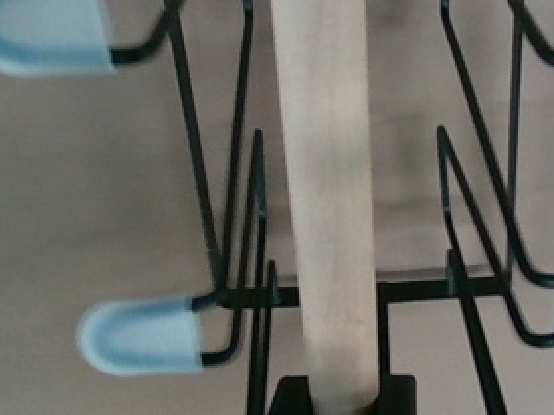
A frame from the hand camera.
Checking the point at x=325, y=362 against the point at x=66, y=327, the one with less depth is the point at x=325, y=362.
